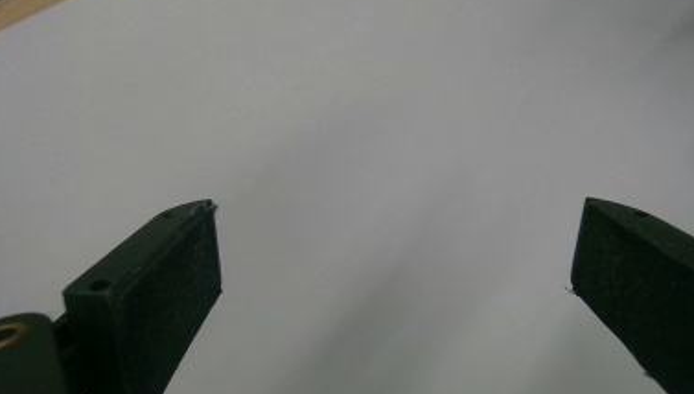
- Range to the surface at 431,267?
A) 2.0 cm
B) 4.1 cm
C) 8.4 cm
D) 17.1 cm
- D) 17.1 cm
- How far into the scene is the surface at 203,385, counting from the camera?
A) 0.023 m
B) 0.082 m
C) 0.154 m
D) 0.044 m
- C) 0.154 m
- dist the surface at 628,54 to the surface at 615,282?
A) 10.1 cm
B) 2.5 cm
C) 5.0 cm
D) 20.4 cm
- D) 20.4 cm
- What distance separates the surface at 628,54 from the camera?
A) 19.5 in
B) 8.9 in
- B) 8.9 in
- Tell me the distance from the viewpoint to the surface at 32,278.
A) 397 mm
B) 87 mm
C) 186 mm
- C) 186 mm
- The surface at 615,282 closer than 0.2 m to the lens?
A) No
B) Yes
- B) Yes
